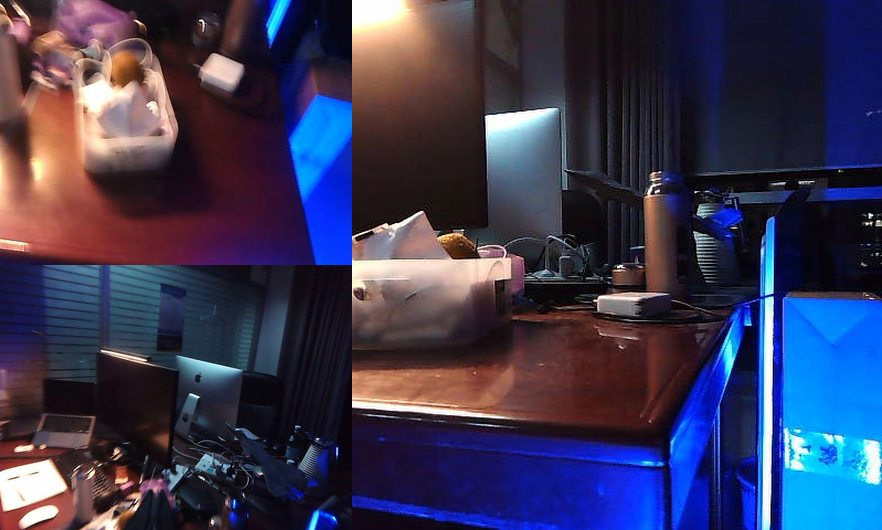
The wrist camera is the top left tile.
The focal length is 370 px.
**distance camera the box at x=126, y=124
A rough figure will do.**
57cm.

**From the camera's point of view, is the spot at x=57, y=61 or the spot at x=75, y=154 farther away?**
The spot at x=57, y=61.

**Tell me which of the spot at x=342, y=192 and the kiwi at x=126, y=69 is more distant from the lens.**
The spot at x=342, y=192.

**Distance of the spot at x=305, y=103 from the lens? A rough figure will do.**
86cm.

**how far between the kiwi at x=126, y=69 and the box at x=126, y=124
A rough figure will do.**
12cm.

